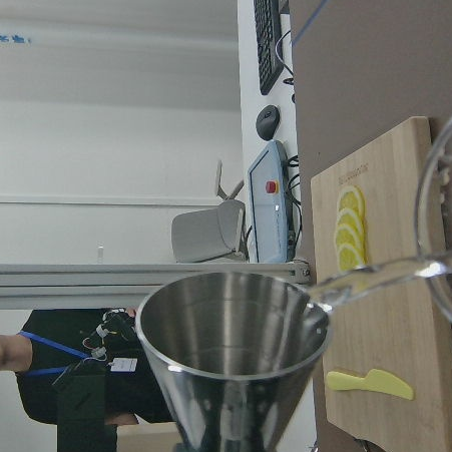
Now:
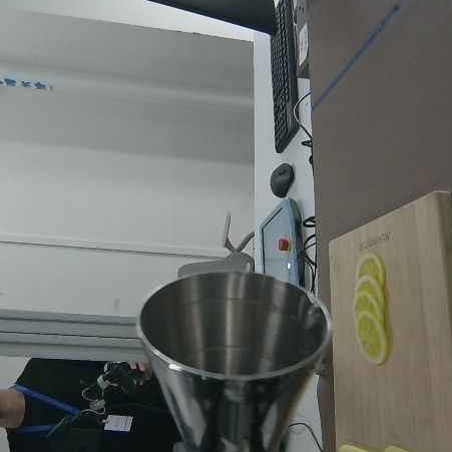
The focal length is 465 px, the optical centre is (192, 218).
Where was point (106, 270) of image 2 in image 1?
[100, 225]
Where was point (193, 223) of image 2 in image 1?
[184, 175]
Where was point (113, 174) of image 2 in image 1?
[100, 128]
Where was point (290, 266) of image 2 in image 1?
[278, 208]
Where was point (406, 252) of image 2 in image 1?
[384, 181]
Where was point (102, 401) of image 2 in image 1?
[103, 348]
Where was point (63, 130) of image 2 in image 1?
[46, 85]
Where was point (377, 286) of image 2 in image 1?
[356, 217]
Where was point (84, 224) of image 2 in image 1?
[74, 181]
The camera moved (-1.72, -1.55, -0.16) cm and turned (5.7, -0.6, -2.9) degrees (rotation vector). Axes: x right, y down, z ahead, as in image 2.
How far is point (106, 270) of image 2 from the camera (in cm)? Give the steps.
Same point in image 1: (100, 225)
Lens distortion: small
With the camera's turn undone = (100, 225) rotated by (-5.7, 0.6, 2.9) degrees = (103, 267)
Parallax in x = 103 − 106 = -3 px, too small to triangulate
Estimated depth ≈ 262.4 cm
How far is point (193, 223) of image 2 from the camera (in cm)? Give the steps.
Same point in image 1: (184, 175)
Lens distortion: small
With the camera's turn undone = (184, 175) rotated by (-5.7, 0.6, 2.9) degrees = (190, 221)
Parallax in x = 190 − 193 = -3 px, too small to triangulate
Estimated depth ≈ 278.2 cm
